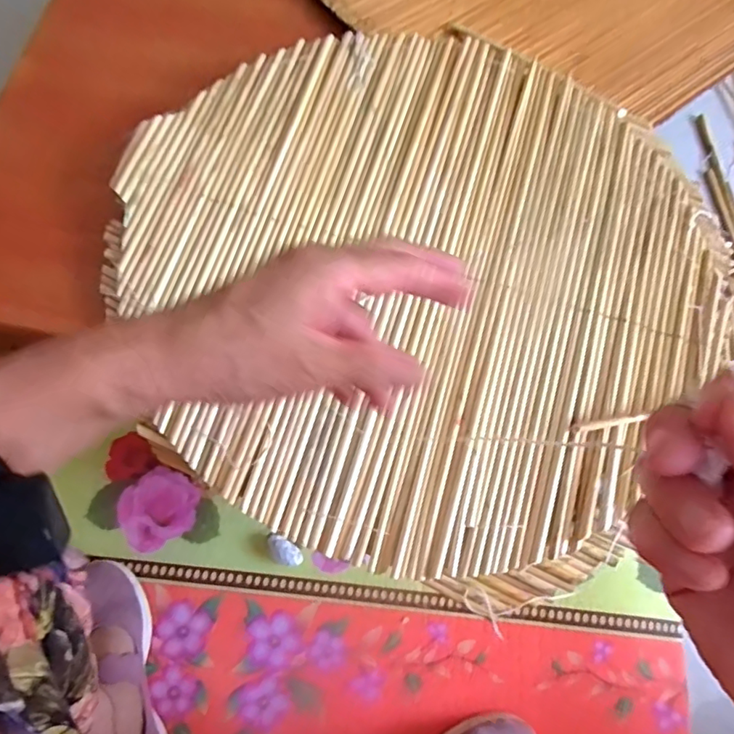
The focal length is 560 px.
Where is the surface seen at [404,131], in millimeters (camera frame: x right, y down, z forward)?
(36, -238, 604)

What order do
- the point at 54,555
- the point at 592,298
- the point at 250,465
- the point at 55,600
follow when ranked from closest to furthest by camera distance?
the point at 54,555 → the point at 55,600 → the point at 250,465 → the point at 592,298

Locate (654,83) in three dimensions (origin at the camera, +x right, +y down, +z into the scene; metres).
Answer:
(0.329, -0.321, 0.697)

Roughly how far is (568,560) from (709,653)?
0.298 m

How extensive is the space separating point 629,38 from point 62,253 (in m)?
0.695

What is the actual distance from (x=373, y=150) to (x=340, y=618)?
518 millimetres

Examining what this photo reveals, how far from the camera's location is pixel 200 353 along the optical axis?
231 mm

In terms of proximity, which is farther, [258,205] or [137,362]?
[258,205]

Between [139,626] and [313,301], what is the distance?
0.504m

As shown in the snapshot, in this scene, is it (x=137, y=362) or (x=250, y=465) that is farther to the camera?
(x=250, y=465)

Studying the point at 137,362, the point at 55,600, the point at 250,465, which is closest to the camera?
the point at 137,362

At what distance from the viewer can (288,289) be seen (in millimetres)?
246

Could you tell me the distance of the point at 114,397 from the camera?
0.229m

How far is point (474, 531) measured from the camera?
463 millimetres

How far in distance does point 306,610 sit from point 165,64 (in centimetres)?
63.6

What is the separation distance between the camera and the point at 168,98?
0.642 meters

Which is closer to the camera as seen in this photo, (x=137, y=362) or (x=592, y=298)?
(x=137, y=362)

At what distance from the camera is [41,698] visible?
12.21 inches

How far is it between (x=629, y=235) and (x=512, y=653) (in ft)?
1.558

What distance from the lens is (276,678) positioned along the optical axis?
604 millimetres

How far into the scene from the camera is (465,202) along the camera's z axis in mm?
578

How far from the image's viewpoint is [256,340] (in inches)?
9.31

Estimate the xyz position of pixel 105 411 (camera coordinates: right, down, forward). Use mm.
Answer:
(-111, 19, 231)
